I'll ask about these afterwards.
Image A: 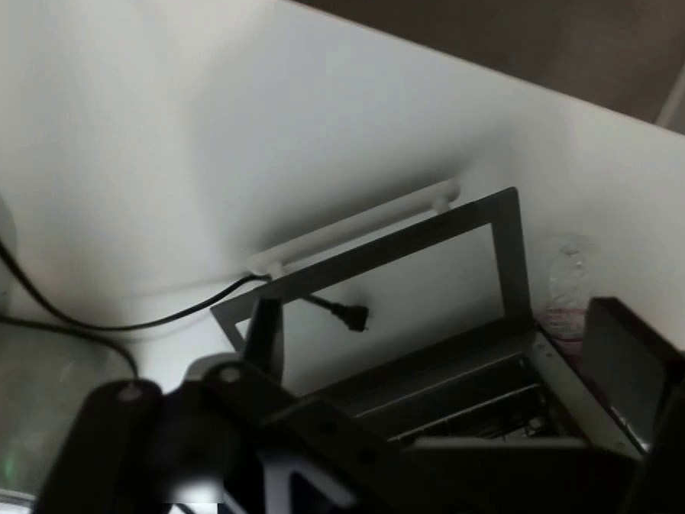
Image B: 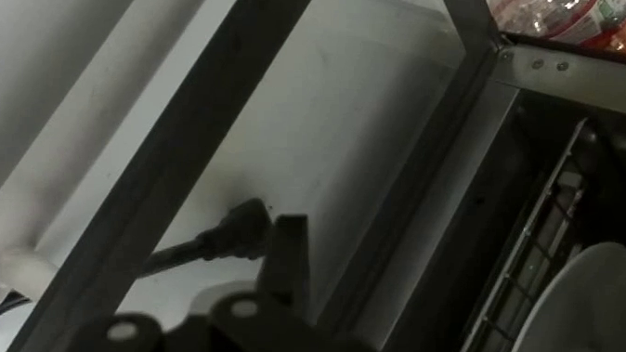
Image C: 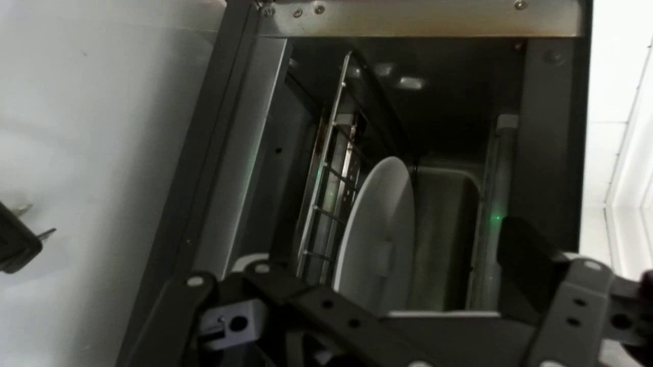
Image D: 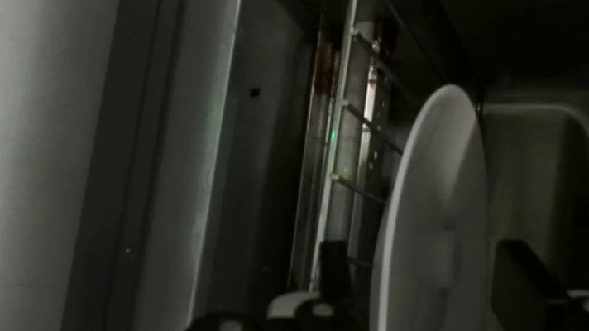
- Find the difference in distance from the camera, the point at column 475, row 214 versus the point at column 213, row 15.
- about 3.4 in
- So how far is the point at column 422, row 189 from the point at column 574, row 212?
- about 5.8 in
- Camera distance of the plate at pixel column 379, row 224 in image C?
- about 10.7 in
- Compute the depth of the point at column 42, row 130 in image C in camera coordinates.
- about 5.9 in
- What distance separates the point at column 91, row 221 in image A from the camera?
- about 18.3 in
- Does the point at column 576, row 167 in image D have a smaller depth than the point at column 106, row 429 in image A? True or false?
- false
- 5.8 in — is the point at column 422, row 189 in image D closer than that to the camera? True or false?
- false
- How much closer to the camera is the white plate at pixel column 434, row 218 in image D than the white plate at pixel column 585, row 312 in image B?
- 4.7 in
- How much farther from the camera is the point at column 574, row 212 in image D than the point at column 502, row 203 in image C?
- 3.9 in
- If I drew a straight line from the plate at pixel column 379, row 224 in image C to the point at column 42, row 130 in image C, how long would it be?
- about 7.9 in
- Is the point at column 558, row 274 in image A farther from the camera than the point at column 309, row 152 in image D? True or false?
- true
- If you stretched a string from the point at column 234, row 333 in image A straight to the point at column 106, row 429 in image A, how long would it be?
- about 15.9 in
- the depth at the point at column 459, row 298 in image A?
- about 22.5 in
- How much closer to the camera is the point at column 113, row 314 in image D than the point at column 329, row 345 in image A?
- 15.3 in
